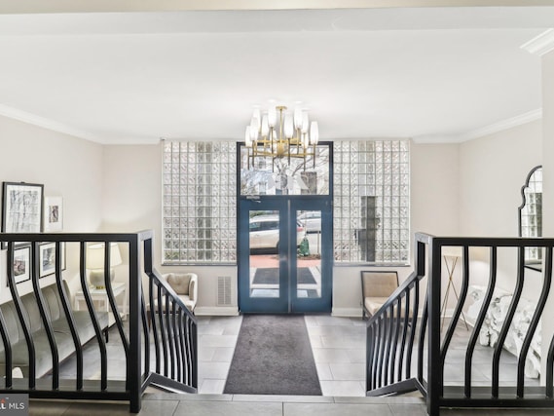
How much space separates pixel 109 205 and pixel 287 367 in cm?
395

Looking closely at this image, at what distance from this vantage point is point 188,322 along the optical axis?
9.86ft

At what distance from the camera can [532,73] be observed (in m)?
2.82

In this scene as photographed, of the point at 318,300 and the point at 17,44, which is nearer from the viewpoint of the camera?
the point at 17,44

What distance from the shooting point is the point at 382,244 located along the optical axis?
584cm

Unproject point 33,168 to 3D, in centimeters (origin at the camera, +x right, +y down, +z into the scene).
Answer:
(-297, -49, 420)

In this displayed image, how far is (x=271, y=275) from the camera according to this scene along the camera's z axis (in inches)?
233

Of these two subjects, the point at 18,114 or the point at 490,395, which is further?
the point at 18,114

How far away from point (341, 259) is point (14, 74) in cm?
487

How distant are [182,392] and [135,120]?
3.25m

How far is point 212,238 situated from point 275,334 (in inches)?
75.0

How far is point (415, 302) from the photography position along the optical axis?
1876 millimetres

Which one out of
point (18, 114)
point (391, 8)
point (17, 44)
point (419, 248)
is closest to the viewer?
point (391, 8)

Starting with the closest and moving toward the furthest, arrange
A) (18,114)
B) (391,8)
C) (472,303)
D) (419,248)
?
(391,8)
(419,248)
(18,114)
(472,303)

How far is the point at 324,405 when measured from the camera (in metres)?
1.75

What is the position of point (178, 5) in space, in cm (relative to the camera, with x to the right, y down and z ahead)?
(-44, -91, 156)

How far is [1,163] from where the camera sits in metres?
3.69

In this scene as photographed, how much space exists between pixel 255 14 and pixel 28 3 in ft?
3.43

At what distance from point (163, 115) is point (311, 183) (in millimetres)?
2698

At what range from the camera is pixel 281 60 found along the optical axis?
2483mm

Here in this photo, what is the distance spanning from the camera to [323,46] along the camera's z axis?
2281 mm

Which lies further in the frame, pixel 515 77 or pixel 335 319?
pixel 335 319

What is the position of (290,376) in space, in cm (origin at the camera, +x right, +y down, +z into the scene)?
(15, 185, 381)
